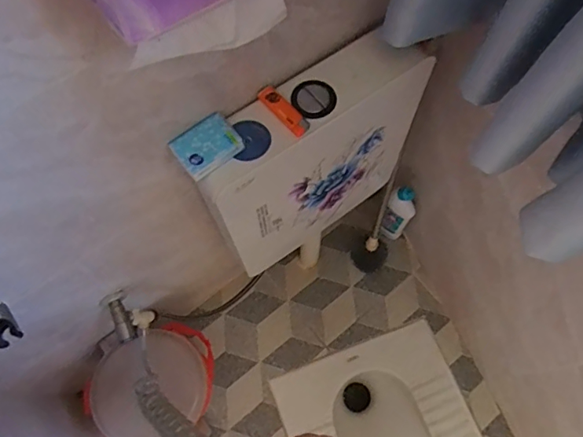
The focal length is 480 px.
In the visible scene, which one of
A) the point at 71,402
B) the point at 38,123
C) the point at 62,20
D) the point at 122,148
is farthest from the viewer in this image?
the point at 71,402

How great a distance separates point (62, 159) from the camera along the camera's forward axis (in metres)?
0.473

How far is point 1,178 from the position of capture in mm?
442

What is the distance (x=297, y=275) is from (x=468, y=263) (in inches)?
16.15

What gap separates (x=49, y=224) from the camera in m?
0.544

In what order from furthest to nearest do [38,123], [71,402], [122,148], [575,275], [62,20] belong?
[71,402], [575,275], [122,148], [38,123], [62,20]

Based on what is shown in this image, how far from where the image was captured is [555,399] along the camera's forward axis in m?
0.869

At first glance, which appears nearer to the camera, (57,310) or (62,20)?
(62,20)

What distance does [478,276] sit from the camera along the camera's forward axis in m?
0.966

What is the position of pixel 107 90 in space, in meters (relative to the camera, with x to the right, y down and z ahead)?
(-0.172, -0.119, 0.445)

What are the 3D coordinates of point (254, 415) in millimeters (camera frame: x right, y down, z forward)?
(-82, 440, 1067)

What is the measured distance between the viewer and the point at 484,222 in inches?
34.61

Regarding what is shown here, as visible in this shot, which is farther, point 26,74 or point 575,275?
point 575,275

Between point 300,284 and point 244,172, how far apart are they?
2.106 feet

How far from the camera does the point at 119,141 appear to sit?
20.12 inches

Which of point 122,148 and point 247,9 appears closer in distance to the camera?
point 247,9

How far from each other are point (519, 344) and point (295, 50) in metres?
0.706

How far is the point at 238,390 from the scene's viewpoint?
108.7 centimetres

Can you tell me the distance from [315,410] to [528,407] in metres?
0.444

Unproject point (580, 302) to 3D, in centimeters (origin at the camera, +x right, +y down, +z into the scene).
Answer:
(42.8, 12.5, 70.8)

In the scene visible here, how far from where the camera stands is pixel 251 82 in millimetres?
588

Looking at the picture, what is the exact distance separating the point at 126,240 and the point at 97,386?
1.106 ft

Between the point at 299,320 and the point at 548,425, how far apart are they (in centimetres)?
55.1
